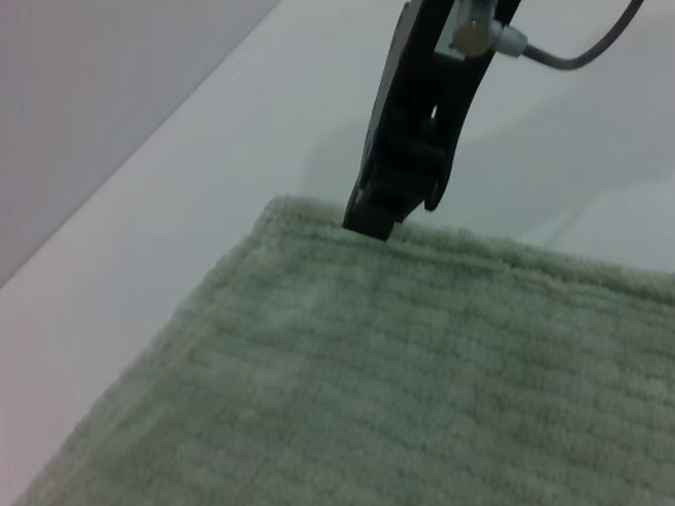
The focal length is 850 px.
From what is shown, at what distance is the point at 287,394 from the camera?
0.32 m

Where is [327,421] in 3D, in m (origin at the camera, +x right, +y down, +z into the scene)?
(-0.003, 0.060, 0.300)

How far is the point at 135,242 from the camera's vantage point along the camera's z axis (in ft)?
1.40

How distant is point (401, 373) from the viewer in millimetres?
304

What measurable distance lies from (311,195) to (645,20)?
0.18 meters

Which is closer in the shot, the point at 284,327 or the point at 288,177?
the point at 284,327

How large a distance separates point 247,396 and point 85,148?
0.21m

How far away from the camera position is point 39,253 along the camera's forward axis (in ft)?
1.49

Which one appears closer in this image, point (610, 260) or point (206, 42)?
point (610, 260)

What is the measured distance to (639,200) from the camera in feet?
1.07

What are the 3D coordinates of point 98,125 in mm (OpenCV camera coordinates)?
(-130, -69, 465)

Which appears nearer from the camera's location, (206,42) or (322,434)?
(322,434)

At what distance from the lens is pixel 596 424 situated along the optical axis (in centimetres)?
26.5

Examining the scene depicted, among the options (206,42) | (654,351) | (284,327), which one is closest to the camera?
(654,351)

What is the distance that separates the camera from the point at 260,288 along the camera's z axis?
0.36 m

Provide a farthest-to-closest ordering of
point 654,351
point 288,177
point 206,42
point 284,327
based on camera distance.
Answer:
point 206,42, point 288,177, point 284,327, point 654,351

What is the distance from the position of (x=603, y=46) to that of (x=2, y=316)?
0.32 m

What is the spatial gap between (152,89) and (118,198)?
7.0 cm

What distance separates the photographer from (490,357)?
29.5cm

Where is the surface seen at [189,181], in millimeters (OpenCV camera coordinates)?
(-78, -38, 450)

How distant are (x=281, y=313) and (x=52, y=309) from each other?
133 millimetres

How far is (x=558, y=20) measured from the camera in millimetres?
438

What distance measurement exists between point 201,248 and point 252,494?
0.480 ft
